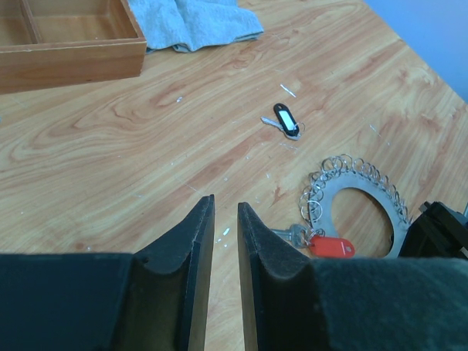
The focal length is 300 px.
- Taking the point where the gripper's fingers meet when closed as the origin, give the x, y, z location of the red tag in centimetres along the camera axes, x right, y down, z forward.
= (10.3, 6.0, 15.2)
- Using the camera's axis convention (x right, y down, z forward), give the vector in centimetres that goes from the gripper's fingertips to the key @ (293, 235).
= (7.0, 5.0, 15.6)
